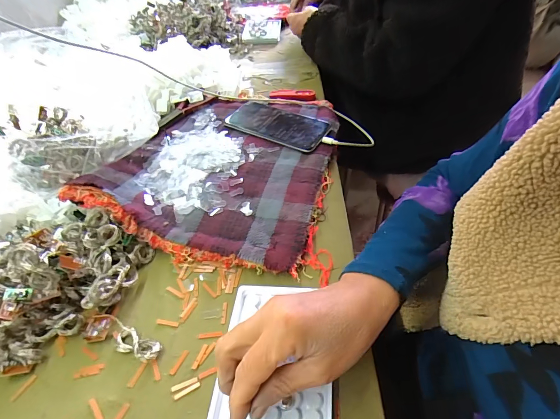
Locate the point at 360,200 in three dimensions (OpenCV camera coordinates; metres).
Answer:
(0.350, -0.039, 1.379)

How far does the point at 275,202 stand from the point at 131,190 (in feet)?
0.60

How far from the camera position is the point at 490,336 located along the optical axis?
0.23 meters

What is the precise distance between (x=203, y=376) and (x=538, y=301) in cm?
26.5

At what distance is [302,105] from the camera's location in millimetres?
554

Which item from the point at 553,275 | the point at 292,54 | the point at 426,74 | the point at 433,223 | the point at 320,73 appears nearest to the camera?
the point at 553,275

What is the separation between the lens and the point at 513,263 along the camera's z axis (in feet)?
0.72

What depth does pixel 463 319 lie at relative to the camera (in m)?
0.26

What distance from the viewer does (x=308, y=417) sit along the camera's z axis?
25.6 cm

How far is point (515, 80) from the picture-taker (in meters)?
0.64

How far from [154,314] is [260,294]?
0.11 meters

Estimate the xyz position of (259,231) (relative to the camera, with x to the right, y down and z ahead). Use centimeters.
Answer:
(-2.2, 2.4, 37.7)

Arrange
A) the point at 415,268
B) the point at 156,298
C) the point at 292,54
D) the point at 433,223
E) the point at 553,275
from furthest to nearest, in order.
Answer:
the point at 292,54, the point at 156,298, the point at 433,223, the point at 415,268, the point at 553,275

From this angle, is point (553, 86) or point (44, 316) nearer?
point (553, 86)

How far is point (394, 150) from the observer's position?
29.12 inches

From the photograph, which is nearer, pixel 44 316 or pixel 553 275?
pixel 553 275

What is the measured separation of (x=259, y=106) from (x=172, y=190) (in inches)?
8.56

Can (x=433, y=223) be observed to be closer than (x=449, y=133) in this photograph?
Yes

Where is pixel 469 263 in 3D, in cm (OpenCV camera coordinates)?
(14.6, 4.1, 24.4)

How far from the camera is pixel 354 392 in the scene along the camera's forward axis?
272 millimetres

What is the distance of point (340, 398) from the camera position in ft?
0.88

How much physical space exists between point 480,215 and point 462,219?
0.057ft

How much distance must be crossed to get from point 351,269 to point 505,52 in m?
0.60
